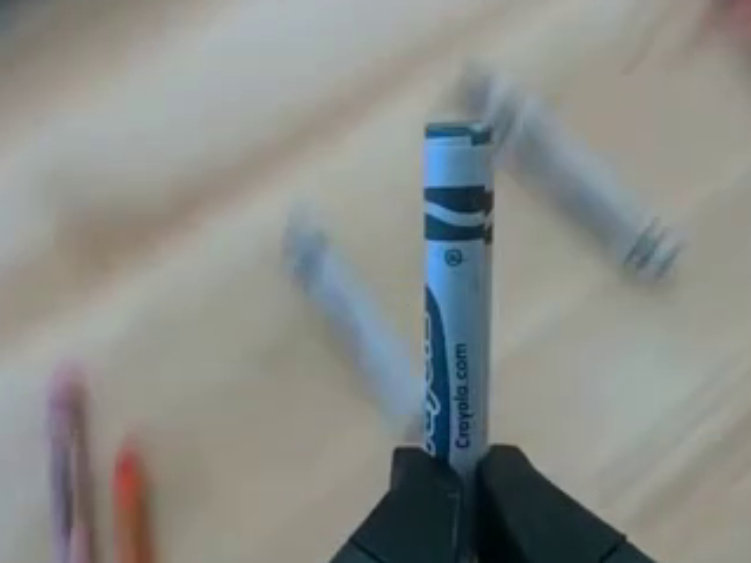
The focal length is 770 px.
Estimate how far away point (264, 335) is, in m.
0.235
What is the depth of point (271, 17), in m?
0.250
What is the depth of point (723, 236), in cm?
25.4
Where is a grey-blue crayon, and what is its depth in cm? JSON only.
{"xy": [540, 151], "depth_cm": 25.3}
